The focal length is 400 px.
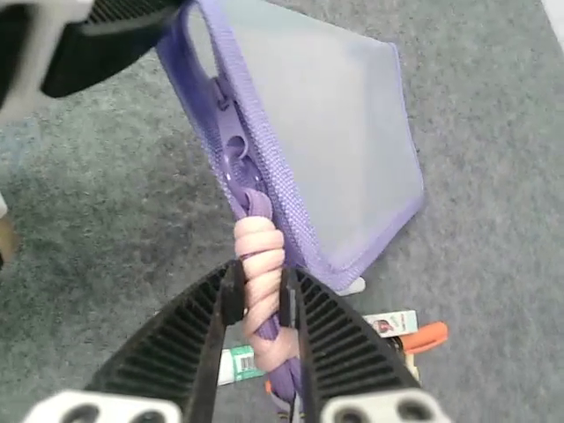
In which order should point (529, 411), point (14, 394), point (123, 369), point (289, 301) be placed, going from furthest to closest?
point (529, 411)
point (14, 394)
point (289, 301)
point (123, 369)

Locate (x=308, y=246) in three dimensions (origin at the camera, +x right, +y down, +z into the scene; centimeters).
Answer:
(1.2, 1.5, 15.3)

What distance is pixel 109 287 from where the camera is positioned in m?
0.249

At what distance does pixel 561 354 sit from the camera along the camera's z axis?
338 mm

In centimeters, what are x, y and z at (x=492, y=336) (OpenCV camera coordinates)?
(17.0, 10.2, 31.9)

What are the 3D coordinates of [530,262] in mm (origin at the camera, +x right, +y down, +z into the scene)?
(218, 47, 346)

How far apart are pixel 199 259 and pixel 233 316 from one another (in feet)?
0.496

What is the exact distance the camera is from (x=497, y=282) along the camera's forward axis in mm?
331

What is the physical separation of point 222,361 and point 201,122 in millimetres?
152

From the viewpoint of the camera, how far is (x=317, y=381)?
0.085 metres

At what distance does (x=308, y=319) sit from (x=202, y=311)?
0.029 meters

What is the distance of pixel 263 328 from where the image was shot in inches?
5.17

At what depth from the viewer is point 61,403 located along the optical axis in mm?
72

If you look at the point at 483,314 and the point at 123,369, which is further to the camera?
the point at 483,314

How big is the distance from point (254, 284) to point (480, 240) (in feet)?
0.884

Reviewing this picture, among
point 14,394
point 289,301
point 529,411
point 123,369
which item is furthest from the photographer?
point 529,411

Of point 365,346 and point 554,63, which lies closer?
point 365,346

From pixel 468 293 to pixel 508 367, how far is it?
6.6 centimetres

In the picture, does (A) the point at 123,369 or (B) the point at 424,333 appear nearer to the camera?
(A) the point at 123,369

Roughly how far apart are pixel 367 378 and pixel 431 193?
0.892 feet

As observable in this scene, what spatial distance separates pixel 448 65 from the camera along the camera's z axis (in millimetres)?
364

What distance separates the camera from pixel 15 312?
0.233m

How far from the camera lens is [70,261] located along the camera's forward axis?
246 millimetres
